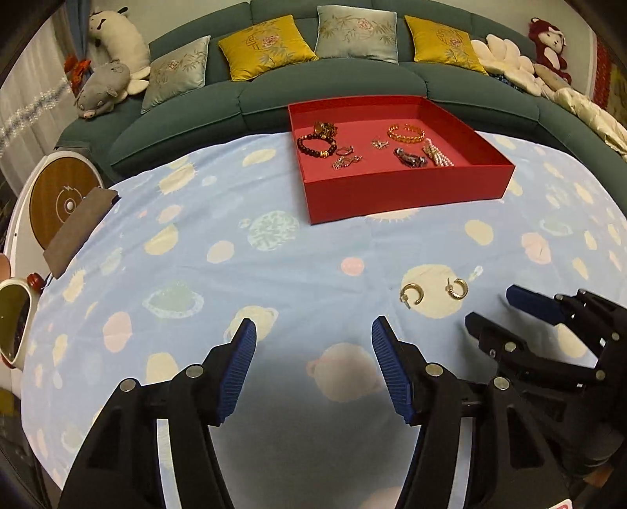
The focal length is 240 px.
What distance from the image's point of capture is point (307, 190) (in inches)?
7.56

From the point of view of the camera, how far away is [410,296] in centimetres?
17.4

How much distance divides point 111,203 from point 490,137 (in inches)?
28.16

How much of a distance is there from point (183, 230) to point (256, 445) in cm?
23.0

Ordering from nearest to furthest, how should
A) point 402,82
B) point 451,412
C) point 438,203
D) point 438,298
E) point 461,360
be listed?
point 451,412 < point 461,360 < point 438,298 < point 438,203 < point 402,82

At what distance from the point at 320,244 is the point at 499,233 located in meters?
0.188

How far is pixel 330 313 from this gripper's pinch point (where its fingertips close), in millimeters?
46

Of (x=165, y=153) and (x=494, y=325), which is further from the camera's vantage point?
(x=165, y=153)

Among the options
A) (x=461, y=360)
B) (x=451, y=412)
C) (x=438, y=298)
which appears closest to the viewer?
(x=451, y=412)

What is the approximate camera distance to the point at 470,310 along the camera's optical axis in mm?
159

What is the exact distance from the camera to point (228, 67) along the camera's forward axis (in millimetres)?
895

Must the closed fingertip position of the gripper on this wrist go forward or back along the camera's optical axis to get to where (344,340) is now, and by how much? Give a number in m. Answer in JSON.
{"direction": "forward", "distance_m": 0.031}

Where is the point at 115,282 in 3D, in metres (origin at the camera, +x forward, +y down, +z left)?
(0.217, 0.022, 0.237)

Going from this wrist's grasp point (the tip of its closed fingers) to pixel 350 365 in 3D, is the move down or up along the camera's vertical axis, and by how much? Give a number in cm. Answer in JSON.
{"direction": "down", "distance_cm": 3.3}

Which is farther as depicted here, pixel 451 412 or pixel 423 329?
pixel 423 329

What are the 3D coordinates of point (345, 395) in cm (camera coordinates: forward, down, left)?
(13.9, 8.5, -2.0)

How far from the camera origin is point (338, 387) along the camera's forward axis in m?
0.143

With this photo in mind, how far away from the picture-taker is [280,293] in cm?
19.0

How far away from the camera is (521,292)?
13.3 centimetres

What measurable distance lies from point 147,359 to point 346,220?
22.4cm

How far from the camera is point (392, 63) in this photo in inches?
32.49

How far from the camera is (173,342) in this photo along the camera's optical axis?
6.73 inches

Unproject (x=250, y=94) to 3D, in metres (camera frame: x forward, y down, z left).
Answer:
(0.710, -0.619, 0.237)

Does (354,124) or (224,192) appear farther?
(354,124)

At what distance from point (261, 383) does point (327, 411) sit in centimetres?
4.8

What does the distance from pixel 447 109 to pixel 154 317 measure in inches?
41.99

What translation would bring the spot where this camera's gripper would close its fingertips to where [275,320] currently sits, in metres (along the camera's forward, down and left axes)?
(0.046, 0.008, 0.029)
